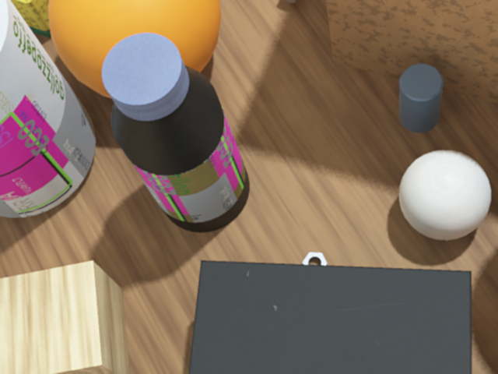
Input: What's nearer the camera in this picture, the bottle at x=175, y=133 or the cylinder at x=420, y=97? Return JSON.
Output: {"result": "bottle"}
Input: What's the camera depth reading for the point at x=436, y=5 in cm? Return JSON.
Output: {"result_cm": 37.5}
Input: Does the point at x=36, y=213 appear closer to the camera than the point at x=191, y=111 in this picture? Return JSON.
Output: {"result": false}
